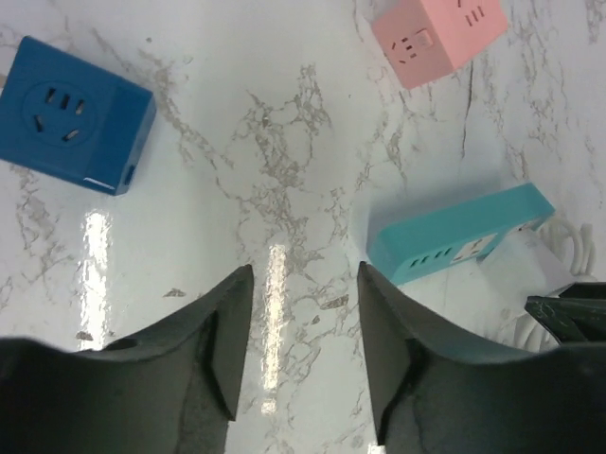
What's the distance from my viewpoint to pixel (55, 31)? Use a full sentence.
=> Relative to the camera, pixel (55, 31) sits at a depth of 8.7 inches.
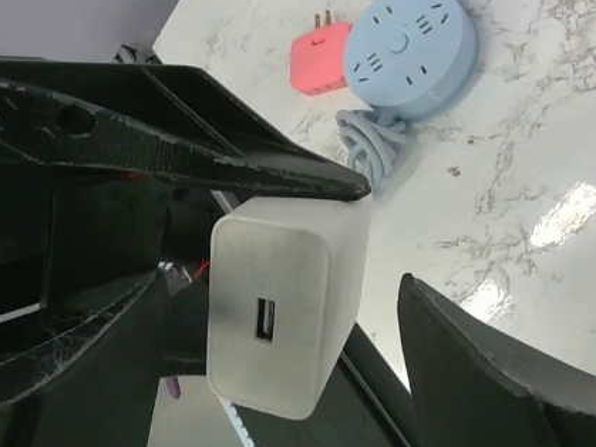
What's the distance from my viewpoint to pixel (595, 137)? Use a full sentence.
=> Relative to the camera, pixel (595, 137) sits at a depth of 14.0 inches.
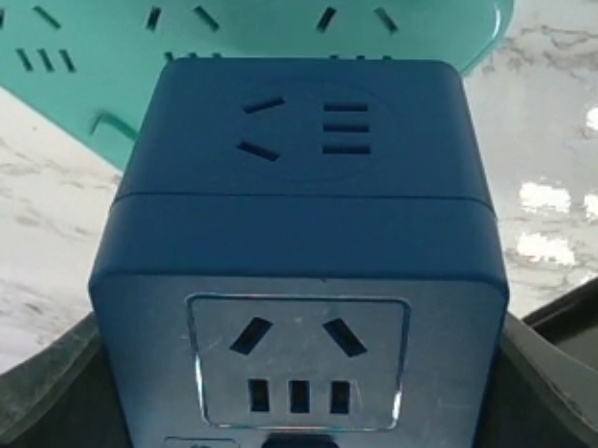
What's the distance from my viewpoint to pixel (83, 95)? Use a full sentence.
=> Relative to the camera, pixel (83, 95) sits at a depth of 8.3 inches.
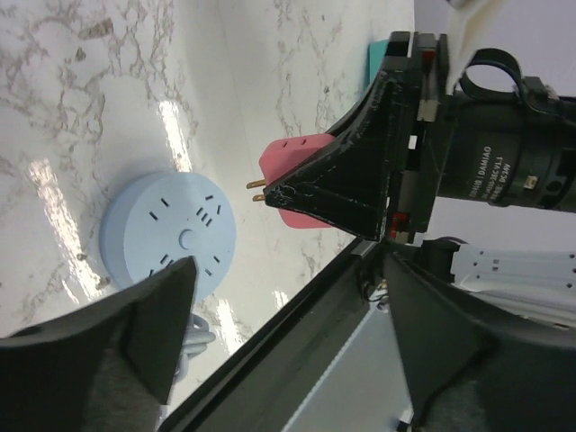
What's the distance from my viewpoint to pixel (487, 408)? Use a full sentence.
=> Relative to the camera, pixel (487, 408) sits at a depth of 2.8 inches.
